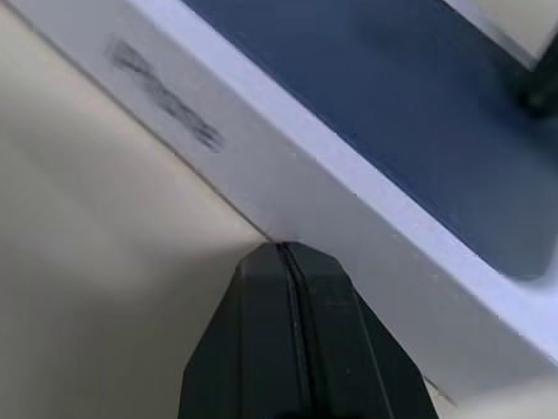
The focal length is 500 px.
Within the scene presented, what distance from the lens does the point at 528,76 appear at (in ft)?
0.40

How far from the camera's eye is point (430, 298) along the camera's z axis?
85 mm

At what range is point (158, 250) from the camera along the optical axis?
0.312ft

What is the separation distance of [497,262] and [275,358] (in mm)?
51

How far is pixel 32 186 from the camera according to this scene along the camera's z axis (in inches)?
3.60

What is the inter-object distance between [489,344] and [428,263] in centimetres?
1.9

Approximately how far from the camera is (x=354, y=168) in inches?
3.55

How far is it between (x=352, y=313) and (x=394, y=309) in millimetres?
19

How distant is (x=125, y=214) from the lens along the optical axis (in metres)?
0.10

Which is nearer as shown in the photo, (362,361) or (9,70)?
(362,361)

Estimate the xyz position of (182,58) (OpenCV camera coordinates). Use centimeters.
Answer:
(-1.7, -2.7, 9.0)

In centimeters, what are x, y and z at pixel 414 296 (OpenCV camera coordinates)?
(2.3, 1.5, 8.6)

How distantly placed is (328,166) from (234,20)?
36 mm

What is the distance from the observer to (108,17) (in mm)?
92

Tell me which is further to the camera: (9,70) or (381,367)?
(9,70)

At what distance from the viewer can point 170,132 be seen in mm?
98

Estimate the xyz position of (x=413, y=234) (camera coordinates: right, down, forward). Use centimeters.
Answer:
(2.2, 0.4, 8.5)

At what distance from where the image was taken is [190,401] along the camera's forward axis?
0.201 ft

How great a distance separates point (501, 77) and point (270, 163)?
0.07 metres

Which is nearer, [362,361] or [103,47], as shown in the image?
[362,361]
